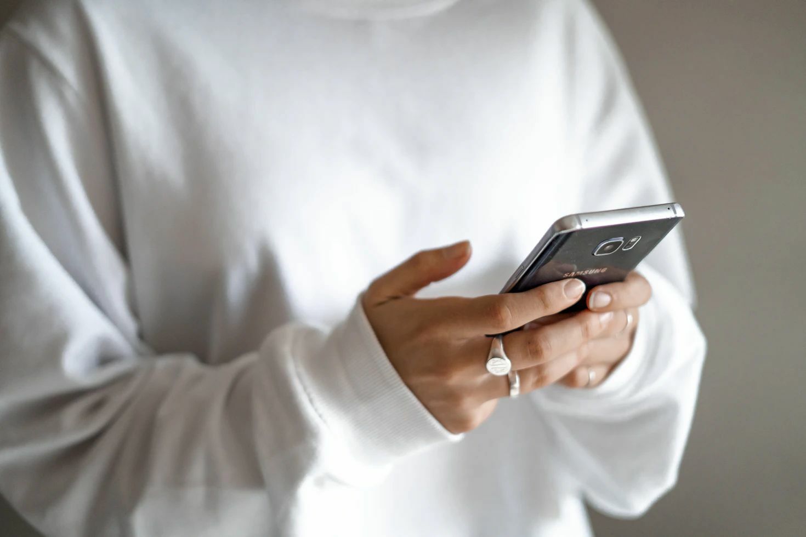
<question>the camera and the phone metal frame more than 40 centimetres apart? (Y/N)</question>
<answer>N.</answer>
<question>distance camera the ribbed cuff at (368, 397)
Round it.</question>
<answer>42 centimetres.</answer>
<question>Measure the phone metal frame at (591, 224) to the samsung smartphone at (594, 246), straight line. Round it.</question>
<answer>3 centimetres.</answer>
<question>How far away does the samsung smartphone at (594, 246) sit from the point where this was shot? Round it.</question>
<answer>35 centimetres.</answer>
